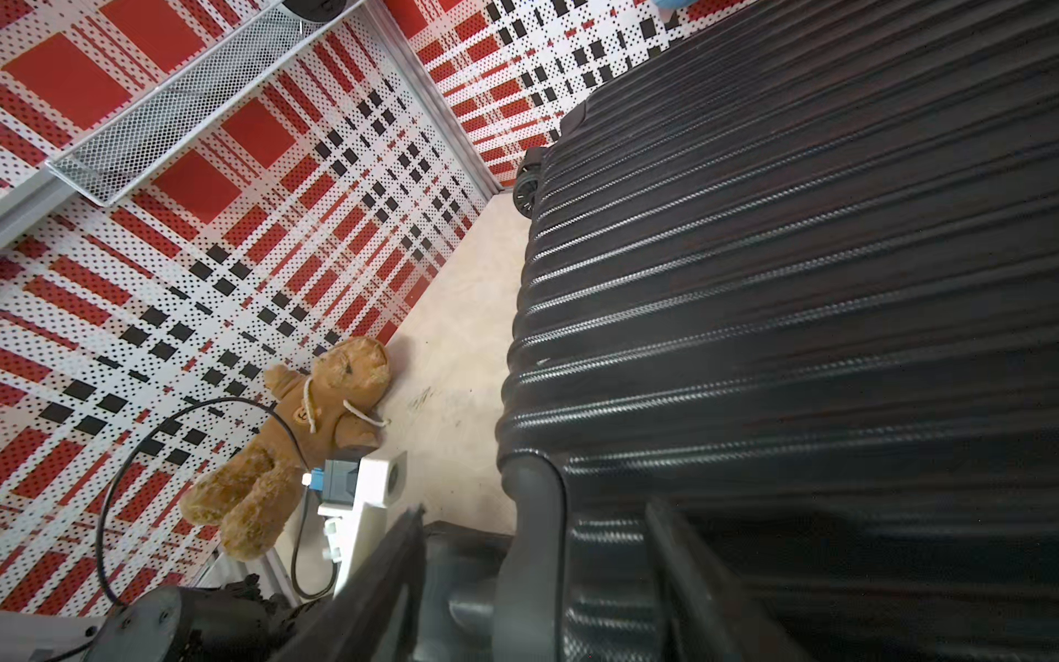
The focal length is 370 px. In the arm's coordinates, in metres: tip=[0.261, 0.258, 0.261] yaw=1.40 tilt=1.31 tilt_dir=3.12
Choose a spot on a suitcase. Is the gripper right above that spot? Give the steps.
Suitcase: pixel (785, 354)
Spot straight below the gripper: (588, 580)
Error right in the picture ≈ 0.080 m
Error up in the picture ≈ 0.053 m
Picture right, in the arm's axes = (cos(yaw), sin(yaw)) = (cos(1.40), sin(1.40)) = (0.170, 0.985)
Picture up, in the arm's axes = (-sin(yaw), cos(yaw)) = (-0.985, 0.170)
Move = error right · picture right + error up · picture up = 0.080 · (0.170, 0.985) + 0.053 · (-0.985, 0.170) = (-0.039, 0.088) m
New position = tip + move = (0.261, 0.258) + (-0.039, 0.088) = (0.222, 0.346) m
Length of the move = √((-0.039)² + 0.088²) = 0.096 m
Lined up (within 0.02 m)? 0.096 ≥ 0.02, so no
